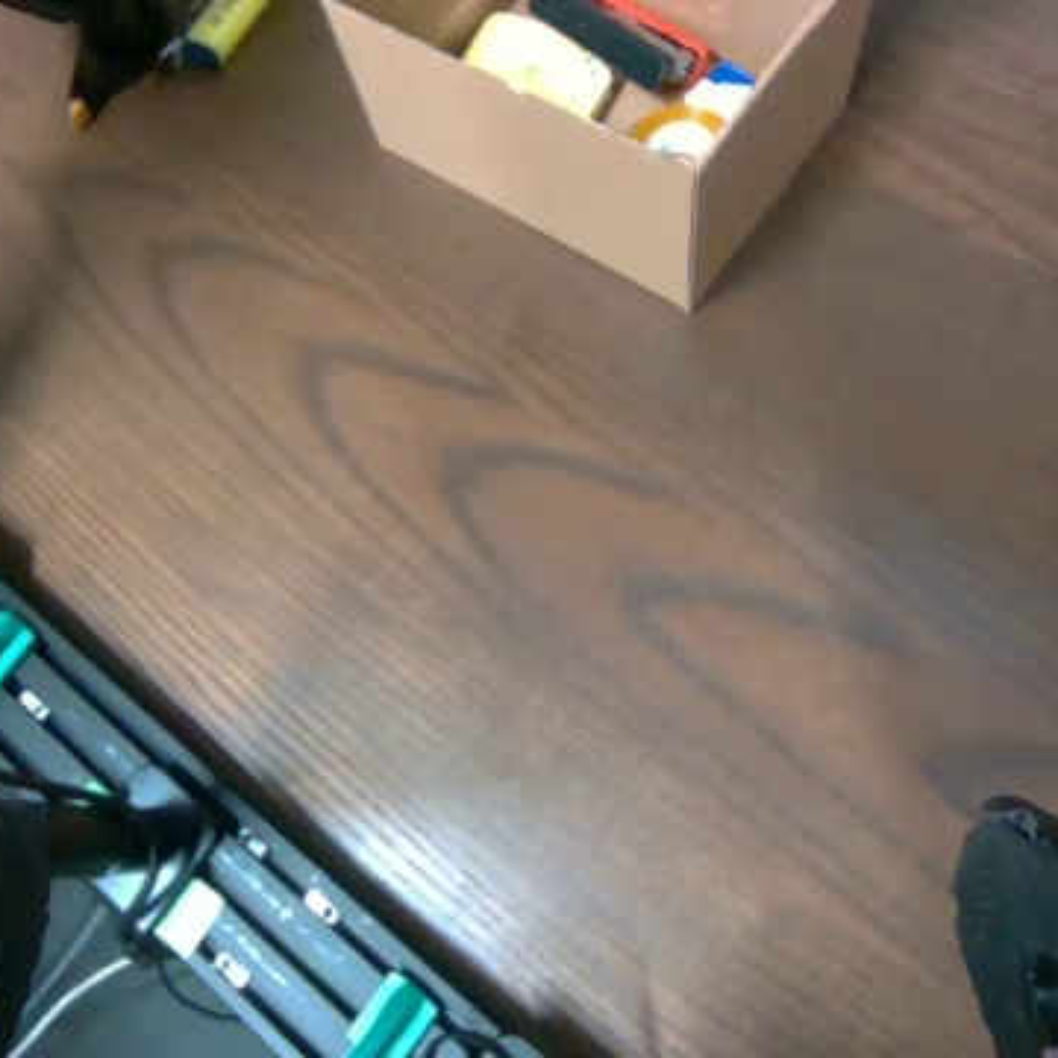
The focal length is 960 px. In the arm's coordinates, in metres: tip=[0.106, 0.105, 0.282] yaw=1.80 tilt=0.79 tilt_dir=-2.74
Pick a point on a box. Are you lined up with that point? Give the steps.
Box: at (656, 210)
Spot straight below the gripper: (620, 873)
Error right in the image ≈ 0.029 m
Error up in the image ≈ 0.258 m
Image right, in the arm's axes = (cos(yaw), sin(yaw)) = (cos(1.80), sin(1.80)) = (-0.227, 0.974)
Image up, in the arm's axes = (-sin(yaw), cos(yaw)) = (-0.974, -0.227)
Move = error right × image right + error up × image up = 0.029 × (-0.227, 0.974) + 0.258 × (-0.974, -0.227) = (-0.258, -0.030) m
Target = tip + move = (0.106, 0.105) + (-0.258, -0.030) = (-0.152, 0.075) m
Length of the move = √((-0.258)² + (-0.030)²) = 0.260 m
Lined up (within 0.02 m)? 0.260 ≥ 0.02, so no
